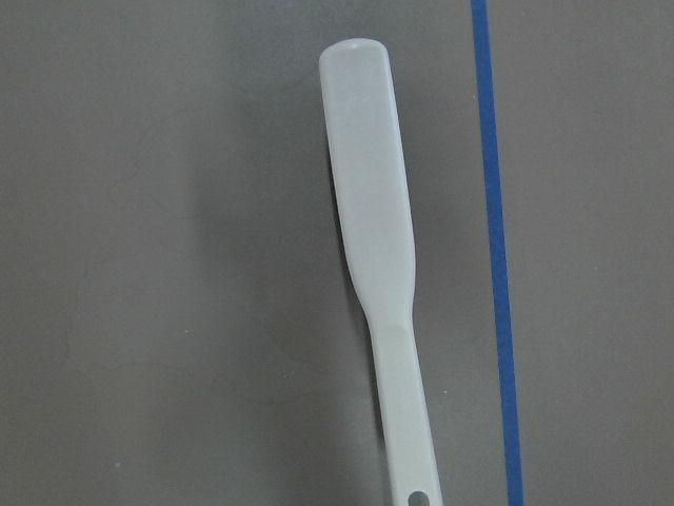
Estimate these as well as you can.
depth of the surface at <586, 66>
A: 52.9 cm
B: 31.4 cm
B
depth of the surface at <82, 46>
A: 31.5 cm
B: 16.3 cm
A
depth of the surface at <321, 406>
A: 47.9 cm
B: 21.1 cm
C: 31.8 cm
C
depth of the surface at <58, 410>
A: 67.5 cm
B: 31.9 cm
B
